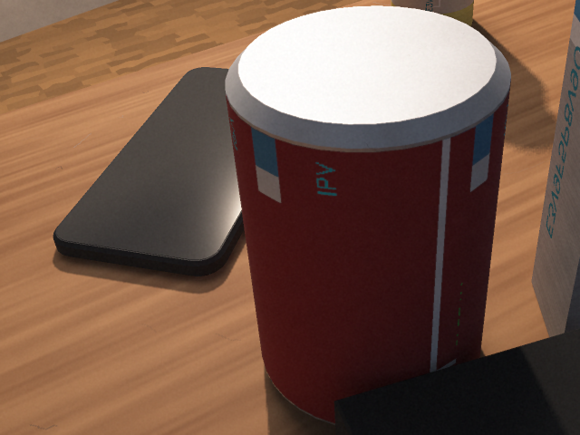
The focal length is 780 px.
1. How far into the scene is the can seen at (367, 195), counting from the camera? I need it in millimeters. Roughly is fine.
about 184 millimetres
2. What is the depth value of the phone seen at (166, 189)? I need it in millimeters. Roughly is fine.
about 339 millimetres
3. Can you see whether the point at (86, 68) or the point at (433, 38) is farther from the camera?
the point at (86, 68)
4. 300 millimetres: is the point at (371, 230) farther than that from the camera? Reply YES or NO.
NO
